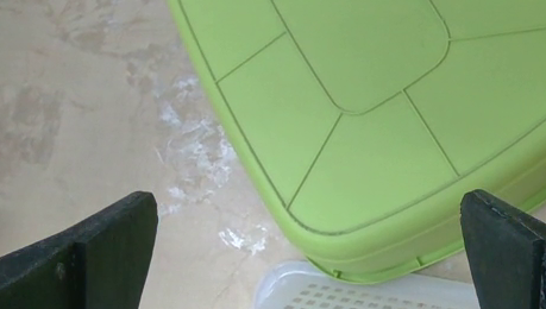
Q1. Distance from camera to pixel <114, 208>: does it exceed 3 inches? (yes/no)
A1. yes

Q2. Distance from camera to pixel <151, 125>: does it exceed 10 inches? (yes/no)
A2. yes

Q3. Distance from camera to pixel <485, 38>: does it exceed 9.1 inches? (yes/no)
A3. yes

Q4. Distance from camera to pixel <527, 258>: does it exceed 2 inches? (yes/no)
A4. yes

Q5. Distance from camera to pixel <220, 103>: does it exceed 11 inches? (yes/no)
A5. yes

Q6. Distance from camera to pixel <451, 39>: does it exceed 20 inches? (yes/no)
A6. no

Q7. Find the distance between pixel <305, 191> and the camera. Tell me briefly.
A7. Estimated at 13.1 inches.

